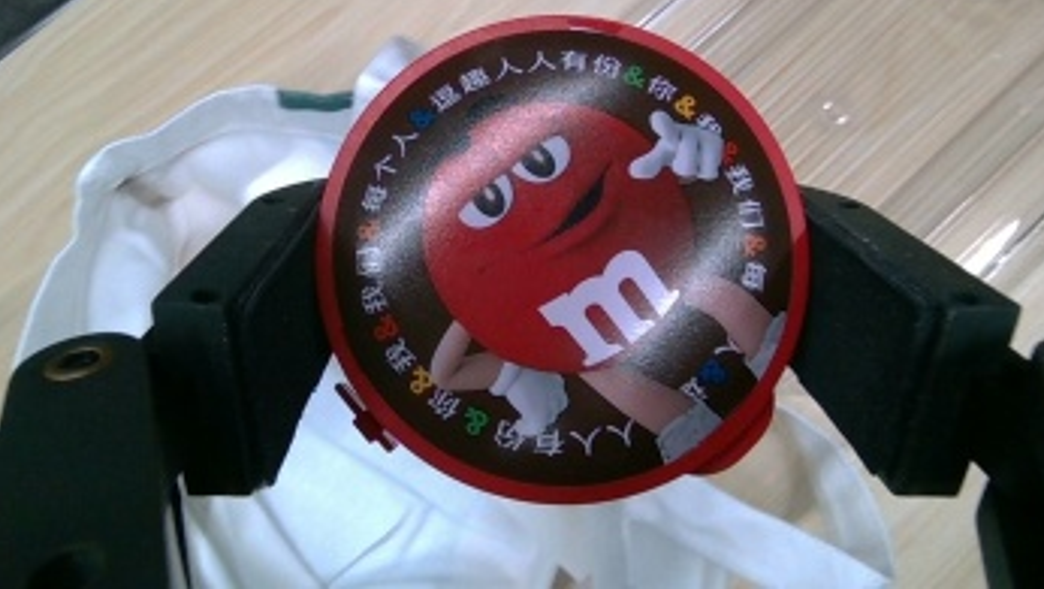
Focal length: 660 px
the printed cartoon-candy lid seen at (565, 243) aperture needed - 2 inches.
